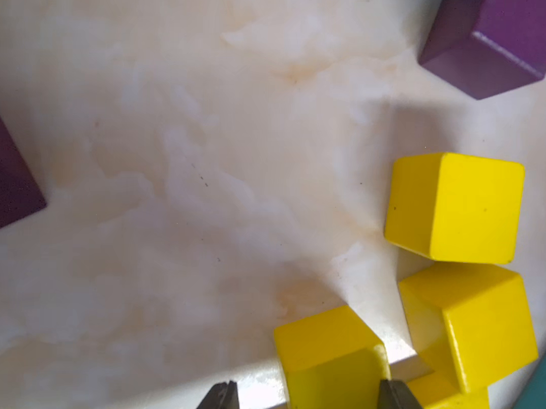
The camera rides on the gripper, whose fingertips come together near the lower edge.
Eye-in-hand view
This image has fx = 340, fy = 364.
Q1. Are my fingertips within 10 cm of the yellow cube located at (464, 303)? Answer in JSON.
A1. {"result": true}

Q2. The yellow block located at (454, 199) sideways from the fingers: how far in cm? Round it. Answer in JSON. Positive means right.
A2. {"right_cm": 4}

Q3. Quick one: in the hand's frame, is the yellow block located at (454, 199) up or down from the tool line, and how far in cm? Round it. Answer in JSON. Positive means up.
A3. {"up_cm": 5}

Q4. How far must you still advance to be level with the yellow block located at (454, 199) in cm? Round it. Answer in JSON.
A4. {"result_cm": 3}

